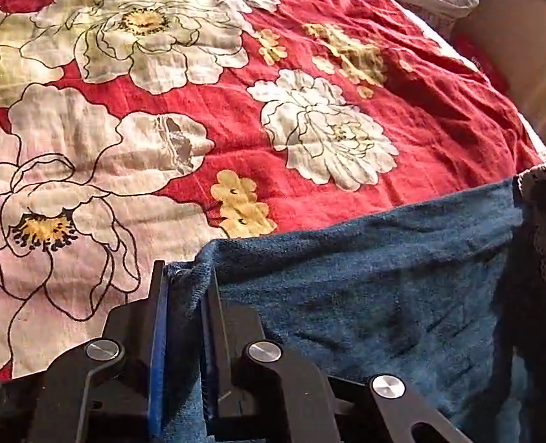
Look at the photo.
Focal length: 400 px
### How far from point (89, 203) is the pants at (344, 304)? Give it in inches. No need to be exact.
5 inches

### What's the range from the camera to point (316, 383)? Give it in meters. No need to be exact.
0.07 meters

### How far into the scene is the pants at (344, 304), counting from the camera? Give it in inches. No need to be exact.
6 inches

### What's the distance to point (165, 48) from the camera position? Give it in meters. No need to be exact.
0.25 meters

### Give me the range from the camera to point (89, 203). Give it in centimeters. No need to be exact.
17 centimeters

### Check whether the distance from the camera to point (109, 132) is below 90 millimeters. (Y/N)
N

